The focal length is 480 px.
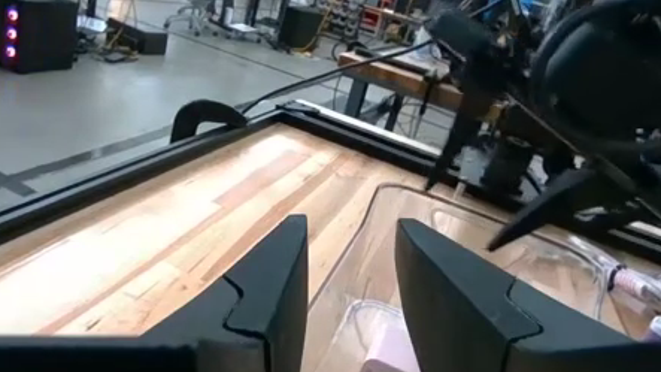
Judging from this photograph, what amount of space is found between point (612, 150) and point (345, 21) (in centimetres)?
467.5

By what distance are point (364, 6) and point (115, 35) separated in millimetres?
2298

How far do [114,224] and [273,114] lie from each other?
42.9 cm

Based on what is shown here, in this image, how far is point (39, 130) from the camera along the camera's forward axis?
260.6cm

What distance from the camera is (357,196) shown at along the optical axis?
0.63 metres

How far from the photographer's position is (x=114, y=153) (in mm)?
2605

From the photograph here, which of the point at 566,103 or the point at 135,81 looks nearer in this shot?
the point at 566,103

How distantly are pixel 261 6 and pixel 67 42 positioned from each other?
6.528 feet

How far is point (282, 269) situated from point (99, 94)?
371.8 cm

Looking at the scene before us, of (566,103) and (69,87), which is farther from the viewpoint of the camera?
(69,87)

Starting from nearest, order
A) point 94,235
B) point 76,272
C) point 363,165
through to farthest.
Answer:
point 76,272 < point 94,235 < point 363,165

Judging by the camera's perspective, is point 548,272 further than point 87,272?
Yes

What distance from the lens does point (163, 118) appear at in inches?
129.07

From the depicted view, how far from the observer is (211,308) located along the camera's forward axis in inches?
2.60

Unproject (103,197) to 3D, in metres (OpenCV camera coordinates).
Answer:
(-0.214, 0.011, 0.447)

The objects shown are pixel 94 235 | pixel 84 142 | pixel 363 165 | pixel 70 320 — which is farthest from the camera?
pixel 84 142

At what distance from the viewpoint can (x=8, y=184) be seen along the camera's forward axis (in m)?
2.07

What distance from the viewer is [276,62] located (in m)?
5.02

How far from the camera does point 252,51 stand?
5287mm

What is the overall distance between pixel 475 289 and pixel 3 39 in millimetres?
4045

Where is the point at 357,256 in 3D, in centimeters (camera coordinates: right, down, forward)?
(2.6, 6.8, 48.0)

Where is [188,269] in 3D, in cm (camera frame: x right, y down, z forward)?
(-11.5, 6.7, 38.9)

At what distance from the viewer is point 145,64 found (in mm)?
4282
